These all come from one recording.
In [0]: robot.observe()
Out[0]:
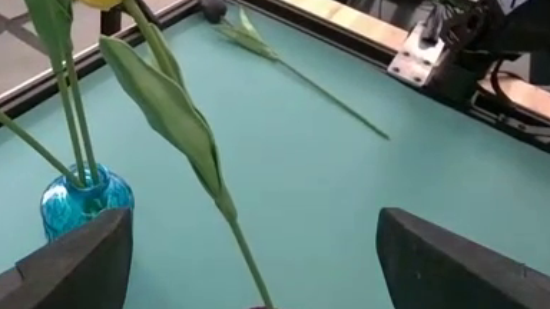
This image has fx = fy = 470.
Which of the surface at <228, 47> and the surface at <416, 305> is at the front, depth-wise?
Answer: The surface at <416, 305>
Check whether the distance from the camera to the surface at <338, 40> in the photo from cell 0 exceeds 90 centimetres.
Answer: Nope
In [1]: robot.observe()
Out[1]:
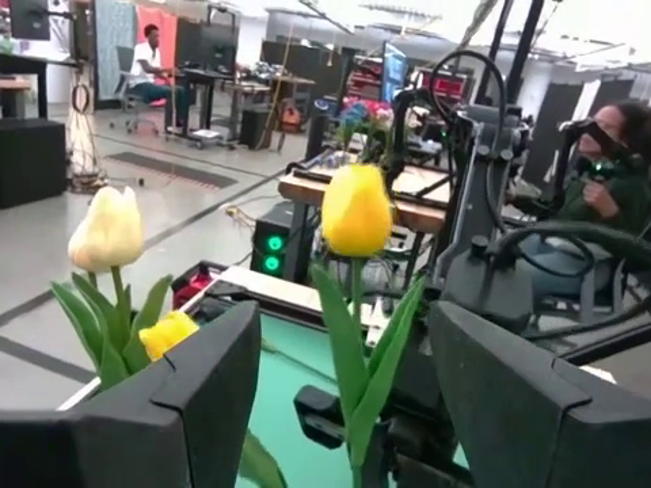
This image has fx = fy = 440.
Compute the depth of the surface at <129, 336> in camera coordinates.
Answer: Approximately 26.9 centimetres
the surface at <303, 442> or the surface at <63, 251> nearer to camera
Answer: The surface at <303, 442>
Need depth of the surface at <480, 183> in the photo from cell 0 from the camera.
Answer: Approximately 54.9 centimetres
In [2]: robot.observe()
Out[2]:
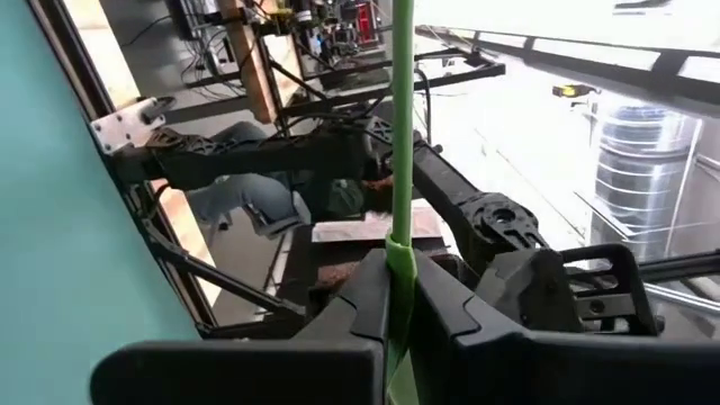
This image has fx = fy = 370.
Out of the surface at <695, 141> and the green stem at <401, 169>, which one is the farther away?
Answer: The surface at <695, 141>
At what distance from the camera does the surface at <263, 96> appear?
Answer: Approximately 147.4 centimetres
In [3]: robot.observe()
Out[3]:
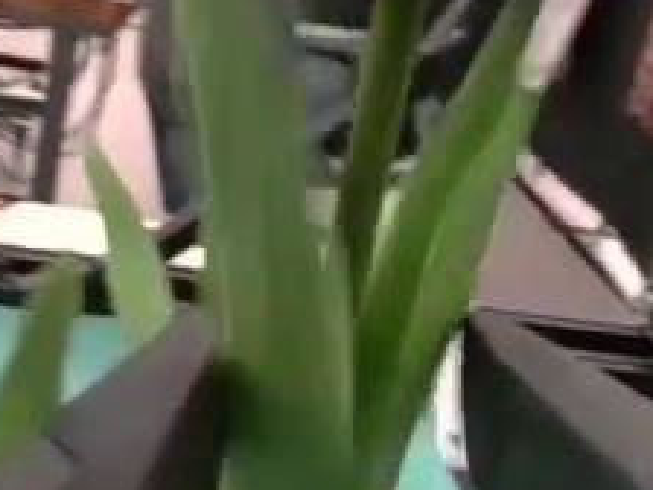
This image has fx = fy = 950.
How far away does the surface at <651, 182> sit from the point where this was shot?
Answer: Approximately 302.2 centimetres
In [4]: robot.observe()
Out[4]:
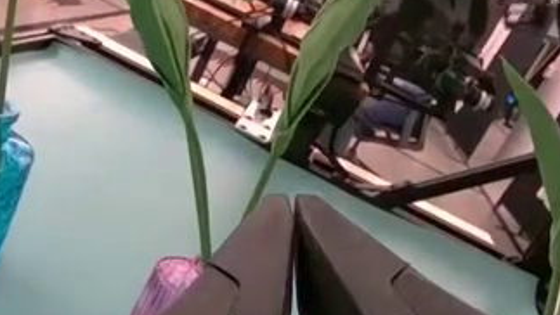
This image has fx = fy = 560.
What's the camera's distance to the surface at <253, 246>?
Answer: Approximately 8.1 centimetres
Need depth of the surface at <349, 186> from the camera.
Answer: Approximately 78.6 centimetres
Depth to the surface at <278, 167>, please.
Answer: Approximately 75.1 centimetres
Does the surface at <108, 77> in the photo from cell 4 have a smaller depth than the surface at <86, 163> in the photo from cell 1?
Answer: Yep
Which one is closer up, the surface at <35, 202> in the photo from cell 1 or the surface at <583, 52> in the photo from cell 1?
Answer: The surface at <35, 202> in the photo from cell 1
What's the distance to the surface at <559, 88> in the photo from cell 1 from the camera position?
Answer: Approximately 478.5 centimetres
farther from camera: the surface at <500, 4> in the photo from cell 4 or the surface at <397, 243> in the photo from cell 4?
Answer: The surface at <397, 243> in the photo from cell 4
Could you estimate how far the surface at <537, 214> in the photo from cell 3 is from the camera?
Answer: Approximately 345.0 centimetres
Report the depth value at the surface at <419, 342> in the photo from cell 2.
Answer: Approximately 8.1 centimetres
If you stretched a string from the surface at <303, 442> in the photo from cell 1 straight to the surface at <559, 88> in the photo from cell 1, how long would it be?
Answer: Approximately 530.3 centimetres
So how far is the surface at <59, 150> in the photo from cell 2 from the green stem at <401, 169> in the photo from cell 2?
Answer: Approximately 56.9 centimetres
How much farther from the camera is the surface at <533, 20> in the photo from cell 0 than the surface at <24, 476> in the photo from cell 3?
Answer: 46.7 centimetres
